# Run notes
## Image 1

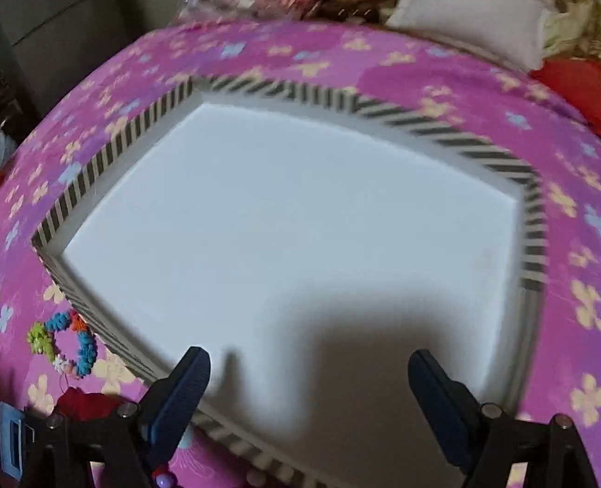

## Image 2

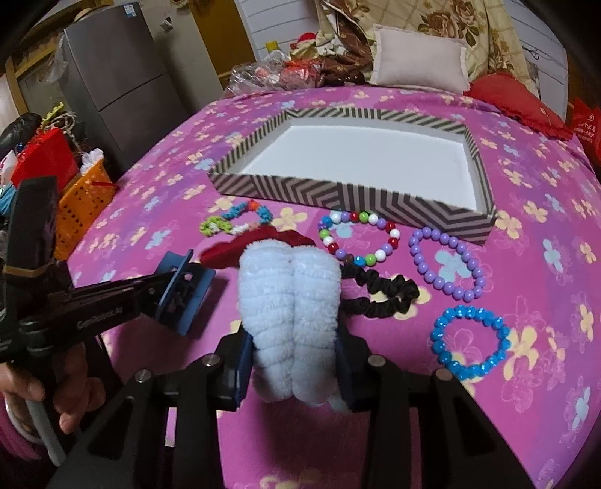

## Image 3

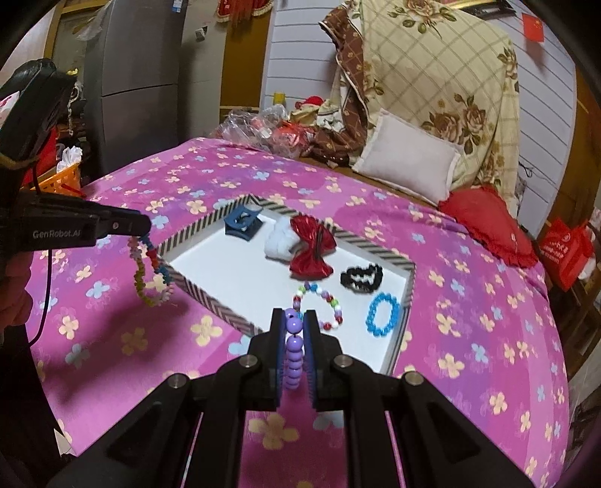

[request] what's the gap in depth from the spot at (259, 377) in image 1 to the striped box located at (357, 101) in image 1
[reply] My estimate is 6.9 centimetres.
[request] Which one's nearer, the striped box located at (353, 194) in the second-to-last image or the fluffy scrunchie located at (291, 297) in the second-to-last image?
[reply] The fluffy scrunchie is closer.
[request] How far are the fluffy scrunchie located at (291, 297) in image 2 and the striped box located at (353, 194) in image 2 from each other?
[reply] The distance is about 13.6 centimetres.
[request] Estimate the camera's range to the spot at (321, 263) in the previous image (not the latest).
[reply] I'd estimate 9.7 centimetres.
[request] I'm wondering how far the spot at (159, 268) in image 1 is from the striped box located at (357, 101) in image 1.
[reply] roughly 18.7 centimetres
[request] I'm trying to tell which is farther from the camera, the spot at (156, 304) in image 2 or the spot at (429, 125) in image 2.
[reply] Farther: the spot at (429, 125) in image 2
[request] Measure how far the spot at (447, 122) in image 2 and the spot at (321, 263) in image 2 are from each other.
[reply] 34.7 centimetres or so.
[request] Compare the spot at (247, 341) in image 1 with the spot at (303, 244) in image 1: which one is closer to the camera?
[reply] Going with the spot at (247, 341) in image 1.
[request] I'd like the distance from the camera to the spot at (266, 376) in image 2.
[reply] Roughly 9.1 centimetres from the viewpoint.
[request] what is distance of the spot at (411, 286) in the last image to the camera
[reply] About 28.7 centimetres.
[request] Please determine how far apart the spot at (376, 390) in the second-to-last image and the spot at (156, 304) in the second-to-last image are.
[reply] ~16.9 centimetres
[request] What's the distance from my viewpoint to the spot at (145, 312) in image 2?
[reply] Maybe 15.9 centimetres.
